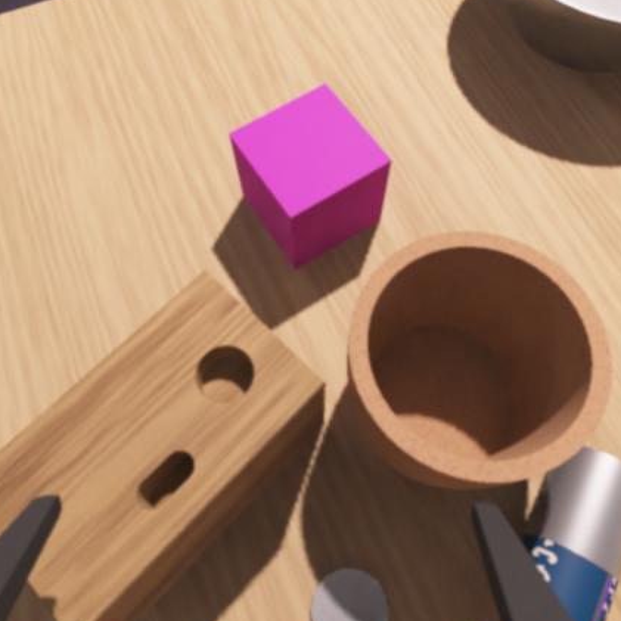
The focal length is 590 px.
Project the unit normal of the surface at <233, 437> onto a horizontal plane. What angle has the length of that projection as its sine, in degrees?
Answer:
~0 degrees.
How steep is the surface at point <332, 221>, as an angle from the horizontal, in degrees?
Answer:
~90 degrees.
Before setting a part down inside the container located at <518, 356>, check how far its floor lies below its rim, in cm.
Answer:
~5.3 centimeters.
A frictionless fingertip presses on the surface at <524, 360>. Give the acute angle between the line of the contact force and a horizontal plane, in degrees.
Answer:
~7 degrees.
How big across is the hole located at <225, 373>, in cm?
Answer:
~1.5 centimeters.
